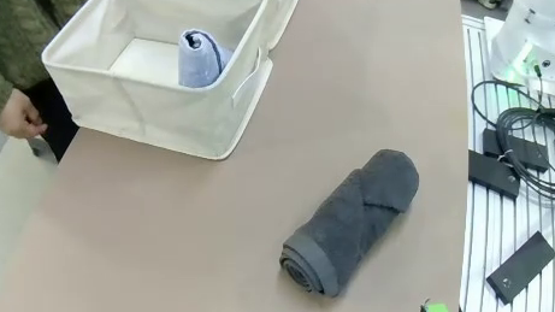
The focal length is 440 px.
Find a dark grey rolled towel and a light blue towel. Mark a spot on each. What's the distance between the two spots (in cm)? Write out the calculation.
Dark grey rolled towel: at (353, 224), depth: about 47.1 cm
Light blue towel: at (198, 58), depth: about 46.1 cm
Offset in the image plane: about 25.0 cm
Depth offset = 47.1 - 46.1 = 1.0 cm
Total distance = sqrt(offset in the image plane^2 + depth offset^2) = sqrt(25.0^2 + 1.0^2) = 25.0 cm
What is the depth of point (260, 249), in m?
0.547
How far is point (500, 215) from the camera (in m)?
0.710
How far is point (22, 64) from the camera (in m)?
0.726
